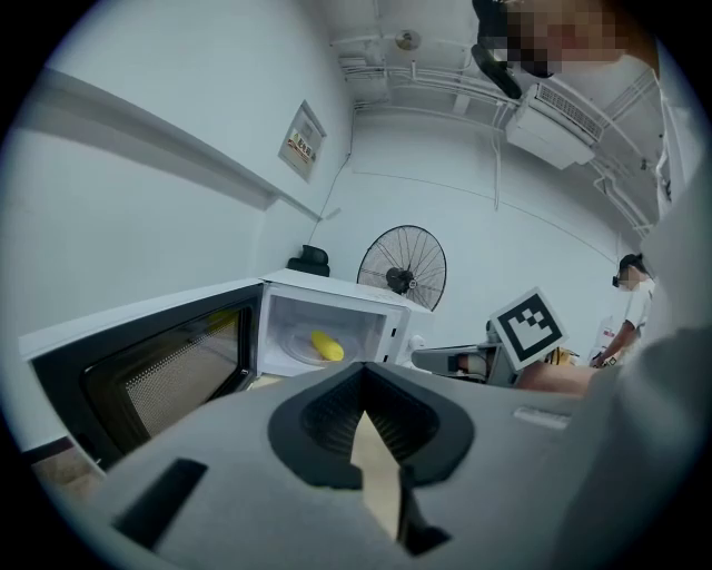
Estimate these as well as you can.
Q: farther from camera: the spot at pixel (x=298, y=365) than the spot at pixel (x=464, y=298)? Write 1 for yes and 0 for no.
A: 0
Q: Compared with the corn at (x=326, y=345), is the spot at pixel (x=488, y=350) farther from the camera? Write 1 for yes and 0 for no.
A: 0
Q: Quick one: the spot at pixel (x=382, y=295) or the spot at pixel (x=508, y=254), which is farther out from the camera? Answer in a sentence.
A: That would be the spot at pixel (x=508, y=254).
